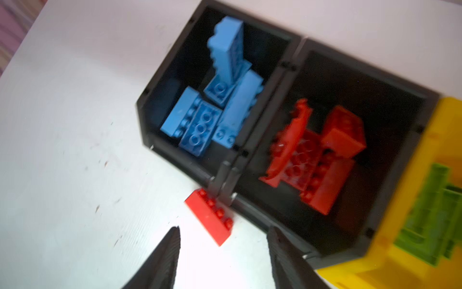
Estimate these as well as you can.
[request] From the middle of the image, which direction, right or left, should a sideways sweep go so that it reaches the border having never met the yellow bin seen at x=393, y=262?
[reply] left
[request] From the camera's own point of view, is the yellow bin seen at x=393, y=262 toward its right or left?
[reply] right
